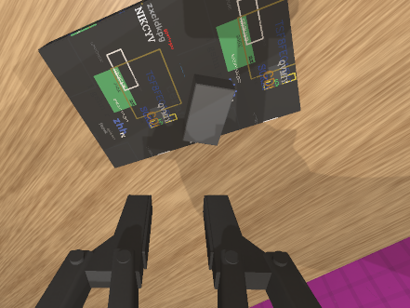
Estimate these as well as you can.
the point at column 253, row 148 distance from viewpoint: 0.300 meters
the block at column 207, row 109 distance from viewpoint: 0.216 meters
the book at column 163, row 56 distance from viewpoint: 0.208 meters
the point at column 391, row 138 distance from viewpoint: 0.309 meters
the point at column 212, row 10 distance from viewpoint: 0.193 meters
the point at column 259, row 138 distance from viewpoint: 0.294 meters
